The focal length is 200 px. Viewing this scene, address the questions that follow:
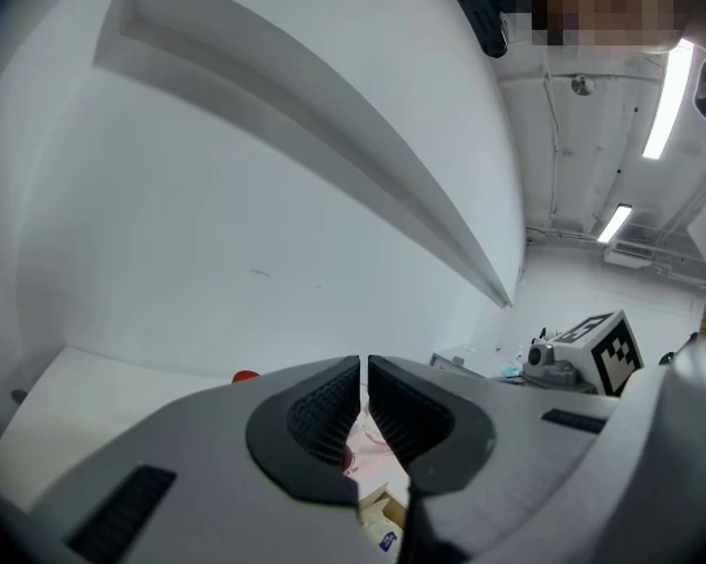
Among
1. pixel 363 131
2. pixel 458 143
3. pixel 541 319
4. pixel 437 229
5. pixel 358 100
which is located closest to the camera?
pixel 358 100

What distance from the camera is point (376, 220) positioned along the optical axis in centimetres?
61.5

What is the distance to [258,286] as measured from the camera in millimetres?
440

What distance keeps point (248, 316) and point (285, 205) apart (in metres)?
0.275

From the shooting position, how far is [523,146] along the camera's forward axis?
4.602ft

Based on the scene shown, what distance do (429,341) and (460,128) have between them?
1112 mm

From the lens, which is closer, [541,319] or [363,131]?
[363,131]

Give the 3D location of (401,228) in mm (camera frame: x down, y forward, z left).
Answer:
(-202, 701, -180)

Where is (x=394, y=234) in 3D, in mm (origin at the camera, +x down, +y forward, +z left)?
(-172, 687, -151)

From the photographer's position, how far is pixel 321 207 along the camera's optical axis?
486 mm

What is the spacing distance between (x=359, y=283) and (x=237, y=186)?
1.447ft

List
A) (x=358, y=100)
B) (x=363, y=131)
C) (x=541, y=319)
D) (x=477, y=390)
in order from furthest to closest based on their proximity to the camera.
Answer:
1. (x=541, y=319)
2. (x=363, y=131)
3. (x=358, y=100)
4. (x=477, y=390)

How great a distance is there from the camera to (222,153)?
0.311 m

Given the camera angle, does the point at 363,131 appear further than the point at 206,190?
Yes

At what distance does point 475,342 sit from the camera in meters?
2.012

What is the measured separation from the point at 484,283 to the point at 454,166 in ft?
4.986

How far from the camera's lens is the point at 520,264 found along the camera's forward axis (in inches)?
114.21

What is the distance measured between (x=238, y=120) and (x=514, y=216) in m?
2.417

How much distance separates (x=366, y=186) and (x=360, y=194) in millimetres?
32

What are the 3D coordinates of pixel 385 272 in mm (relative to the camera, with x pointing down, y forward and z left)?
(-35, 707, -118)

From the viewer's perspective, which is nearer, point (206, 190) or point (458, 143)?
point (206, 190)

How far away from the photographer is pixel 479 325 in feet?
6.330

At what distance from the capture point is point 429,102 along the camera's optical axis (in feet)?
1.383
